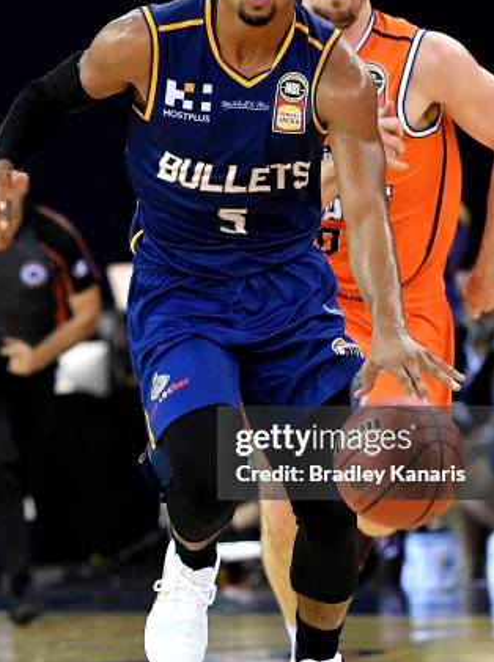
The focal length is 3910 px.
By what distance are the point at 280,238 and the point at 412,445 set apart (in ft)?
1.92

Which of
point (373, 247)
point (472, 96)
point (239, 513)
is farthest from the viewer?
point (239, 513)

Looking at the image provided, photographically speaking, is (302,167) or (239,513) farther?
(239,513)

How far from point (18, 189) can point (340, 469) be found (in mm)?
1002

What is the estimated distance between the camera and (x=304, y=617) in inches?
363

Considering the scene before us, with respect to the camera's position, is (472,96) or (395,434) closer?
(395,434)

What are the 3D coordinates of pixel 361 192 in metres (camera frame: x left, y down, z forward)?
(-0.26, -0.31, 8.83)

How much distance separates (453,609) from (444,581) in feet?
13.0

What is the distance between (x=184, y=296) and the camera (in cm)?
921

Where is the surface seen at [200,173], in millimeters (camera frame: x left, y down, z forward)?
(107, -363, 9005)

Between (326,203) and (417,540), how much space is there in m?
11.9

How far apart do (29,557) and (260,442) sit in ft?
27.7

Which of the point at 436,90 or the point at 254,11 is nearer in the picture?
the point at 254,11

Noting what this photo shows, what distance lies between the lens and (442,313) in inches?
456

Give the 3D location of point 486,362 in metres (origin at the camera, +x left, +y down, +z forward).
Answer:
(-1.29, 0.17, 21.09)

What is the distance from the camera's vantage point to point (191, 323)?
912cm

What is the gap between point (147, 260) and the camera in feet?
30.9

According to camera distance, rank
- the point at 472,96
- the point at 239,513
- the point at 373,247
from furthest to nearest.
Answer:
1. the point at 239,513
2. the point at 472,96
3. the point at 373,247

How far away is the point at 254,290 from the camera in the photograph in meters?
9.19

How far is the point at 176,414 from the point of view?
8.77m

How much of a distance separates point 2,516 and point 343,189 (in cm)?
891

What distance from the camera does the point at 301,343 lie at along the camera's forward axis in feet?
29.9

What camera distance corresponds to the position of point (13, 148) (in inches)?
358
